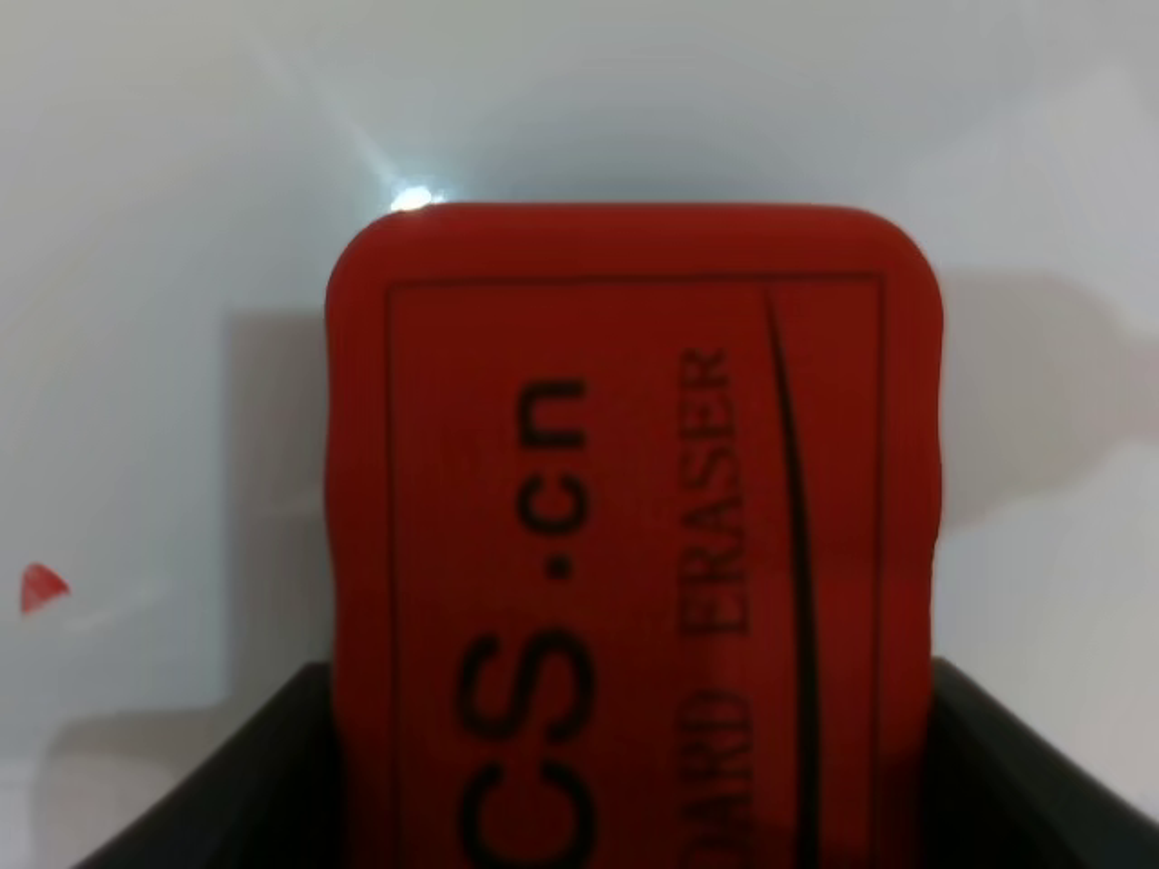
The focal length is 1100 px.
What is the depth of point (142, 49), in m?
0.11
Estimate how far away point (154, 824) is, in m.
0.08
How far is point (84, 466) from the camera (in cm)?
11.3
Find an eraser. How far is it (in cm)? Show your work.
Pixel: (636, 524)
Opposite edges: (330, 536), (935, 536)
Span in the image = 935 - 330 = 605 px
Actual span ≈ 5.0 cm
Distance = focal length × actual span / span in the image = 1100 × 5.0 / 605 = 9.1 cm
